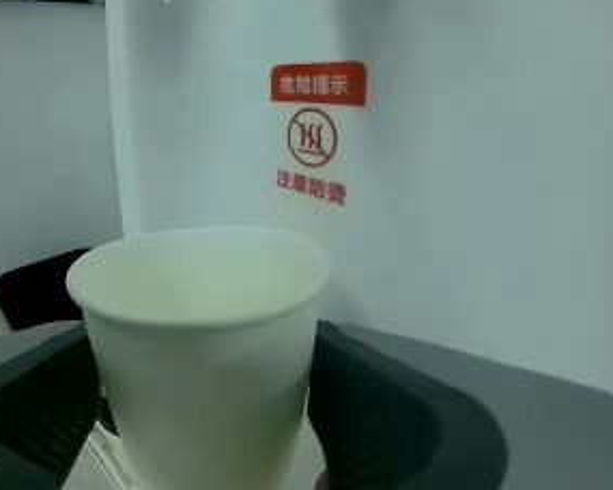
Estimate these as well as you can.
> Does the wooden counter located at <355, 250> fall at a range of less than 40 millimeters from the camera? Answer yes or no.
not in view
